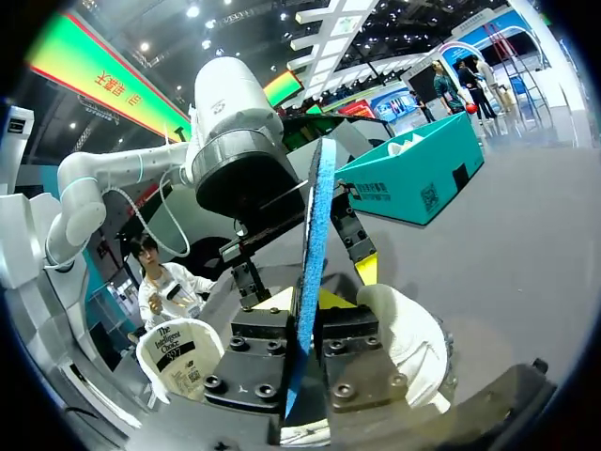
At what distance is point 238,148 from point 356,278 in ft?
0.915

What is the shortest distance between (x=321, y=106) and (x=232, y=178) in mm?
7528

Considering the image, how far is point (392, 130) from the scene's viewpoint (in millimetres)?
2828

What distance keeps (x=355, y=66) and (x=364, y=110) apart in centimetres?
200.3

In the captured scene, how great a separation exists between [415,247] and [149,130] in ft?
21.290

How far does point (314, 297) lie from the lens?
0.239ft

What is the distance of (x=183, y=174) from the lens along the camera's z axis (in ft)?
1.735

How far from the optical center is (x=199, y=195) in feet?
0.401

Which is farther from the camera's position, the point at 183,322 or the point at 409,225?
the point at 409,225

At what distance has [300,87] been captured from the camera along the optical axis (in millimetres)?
5782

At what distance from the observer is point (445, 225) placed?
278mm

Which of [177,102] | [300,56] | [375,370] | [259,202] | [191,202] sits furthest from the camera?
[300,56]

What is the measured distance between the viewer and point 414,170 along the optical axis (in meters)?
0.301

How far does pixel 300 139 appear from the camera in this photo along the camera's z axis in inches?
104.67

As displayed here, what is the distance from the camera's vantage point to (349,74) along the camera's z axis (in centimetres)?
597.5

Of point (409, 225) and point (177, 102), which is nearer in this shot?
point (409, 225)

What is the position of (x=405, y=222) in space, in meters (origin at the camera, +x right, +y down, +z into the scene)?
(0.210, 0.012, 0.381)

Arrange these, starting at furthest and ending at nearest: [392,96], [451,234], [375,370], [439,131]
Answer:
[392,96], [439,131], [451,234], [375,370]

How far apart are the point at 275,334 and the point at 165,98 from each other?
6359 millimetres

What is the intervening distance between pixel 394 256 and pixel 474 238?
13.9 cm

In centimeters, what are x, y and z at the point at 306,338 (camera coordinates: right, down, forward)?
(0.1, 5.4, 7.6)

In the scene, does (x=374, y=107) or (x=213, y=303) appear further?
(x=374, y=107)

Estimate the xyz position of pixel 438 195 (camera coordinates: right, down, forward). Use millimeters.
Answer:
(253, -39, 317)
